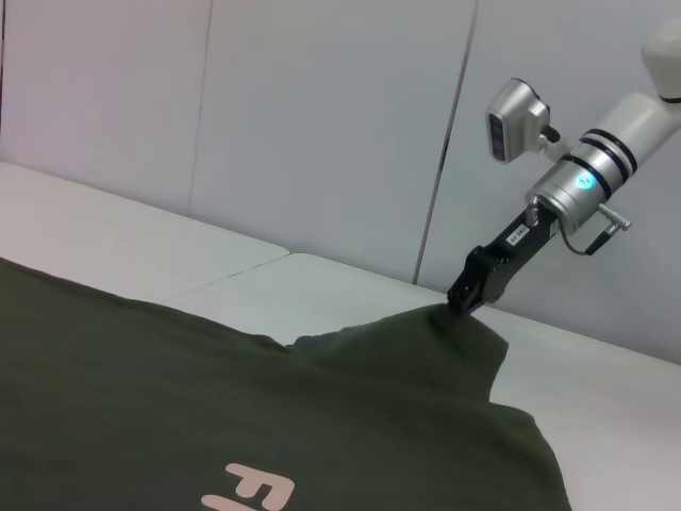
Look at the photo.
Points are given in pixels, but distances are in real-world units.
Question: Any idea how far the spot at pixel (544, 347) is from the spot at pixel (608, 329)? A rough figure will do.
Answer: 12 centimetres

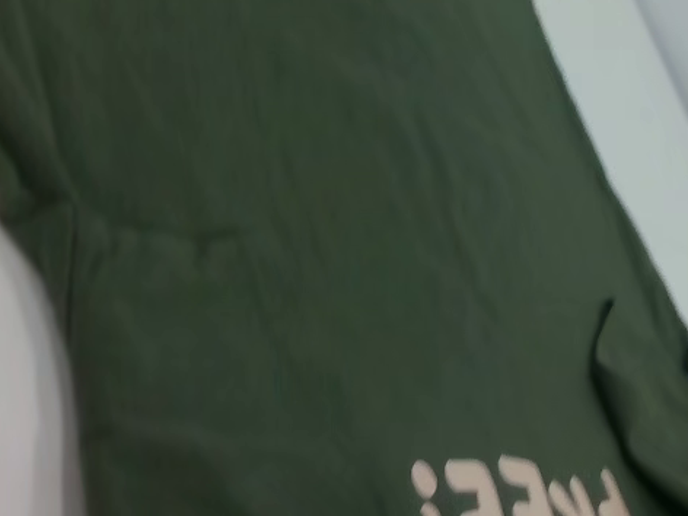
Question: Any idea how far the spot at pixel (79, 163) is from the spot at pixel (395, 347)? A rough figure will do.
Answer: 15 centimetres

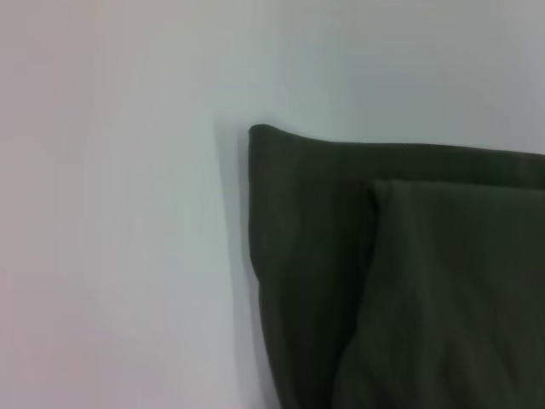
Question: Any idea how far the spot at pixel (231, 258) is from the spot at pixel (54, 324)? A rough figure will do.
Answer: 7 centimetres

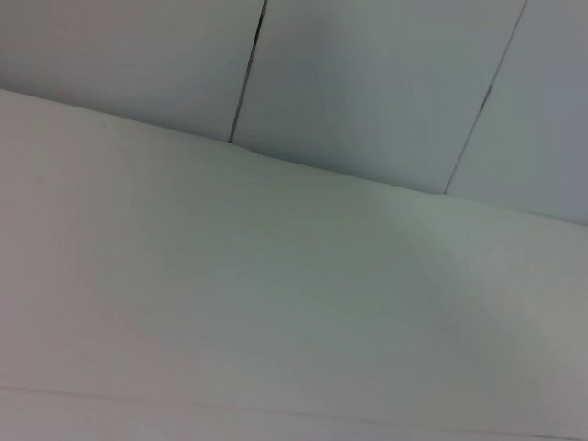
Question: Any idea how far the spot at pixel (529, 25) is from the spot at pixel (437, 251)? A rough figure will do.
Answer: 43 centimetres

